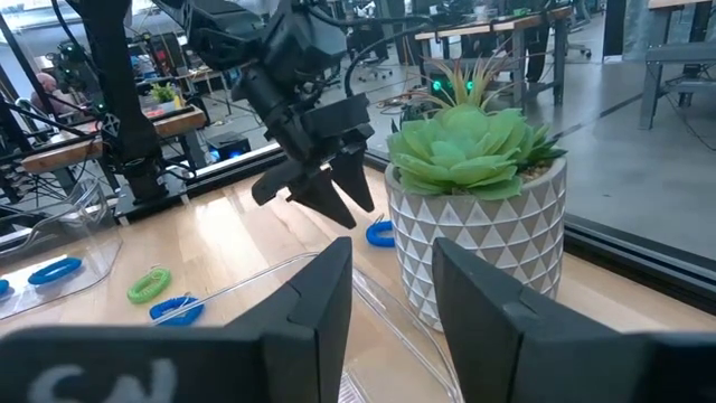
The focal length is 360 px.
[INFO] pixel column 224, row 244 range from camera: 0.506 meters
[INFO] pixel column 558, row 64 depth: 3.363 meters
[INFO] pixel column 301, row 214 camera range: 0.546 meters
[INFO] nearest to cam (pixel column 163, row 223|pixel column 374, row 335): pixel column 374, row 335
